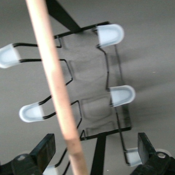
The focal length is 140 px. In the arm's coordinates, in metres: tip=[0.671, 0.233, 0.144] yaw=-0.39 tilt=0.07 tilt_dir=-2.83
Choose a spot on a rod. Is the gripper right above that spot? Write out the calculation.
Rod: pixel (55, 87)
Spot straight below the gripper: (104, 108)
Offset right in the image ≈ -0.029 m
Offset up in the image ≈ 0.069 m
Image right, in the arm's axes = (cos(yaw), sin(yaw)) = (cos(-0.39), sin(-0.39)) = (0.925, -0.380)
Image up, in the arm's axes = (-sin(yaw), cos(yaw)) = (0.380, 0.925)
Move = offset right * image right + offset up * image up = -0.029 * (0.925, -0.380) + 0.069 * (0.380, 0.925) = (-0.001, 0.075) m
Goal = tip + move = (0.671, 0.233) + (-0.001, 0.075) = (0.670, 0.308) m
Distance to move = sqrt((-0.001)^2 + 0.075^2) = 0.075 m
Lined up (within 0.02 m)? 0.075 >= 0.02, so no
